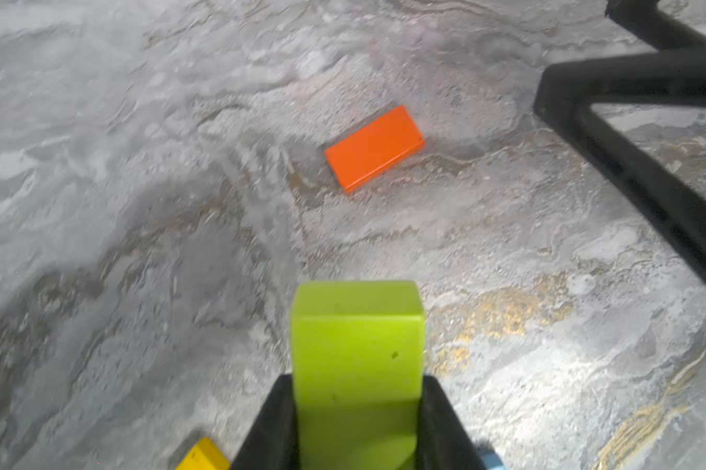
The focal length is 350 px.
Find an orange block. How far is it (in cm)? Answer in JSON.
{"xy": [374, 147], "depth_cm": 22.4}
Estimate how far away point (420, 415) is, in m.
0.082
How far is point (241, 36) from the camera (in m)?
0.263
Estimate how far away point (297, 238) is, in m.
0.233
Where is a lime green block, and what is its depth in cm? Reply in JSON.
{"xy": [357, 392], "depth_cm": 7.9}
